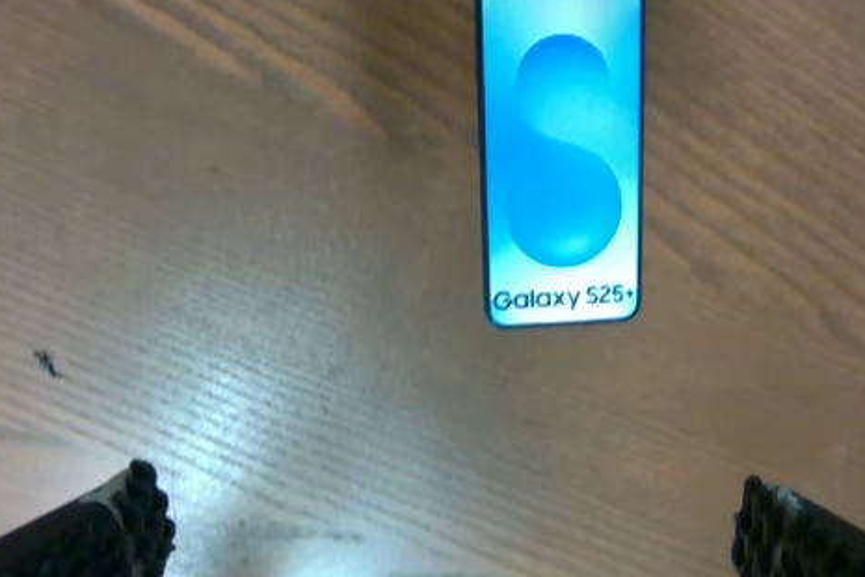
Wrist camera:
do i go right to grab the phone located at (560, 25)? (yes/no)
yes

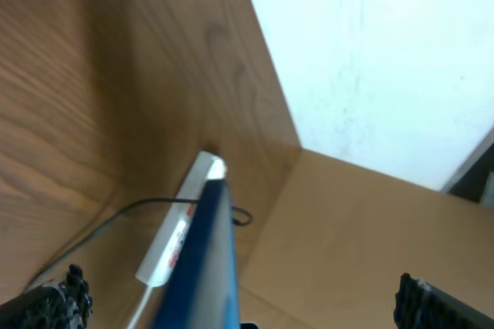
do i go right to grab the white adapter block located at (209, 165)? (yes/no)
no

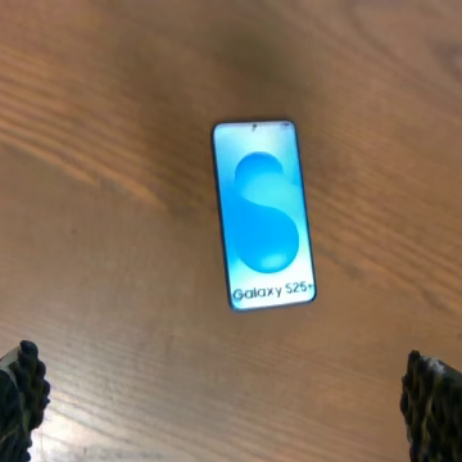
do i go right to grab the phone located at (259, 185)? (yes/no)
yes

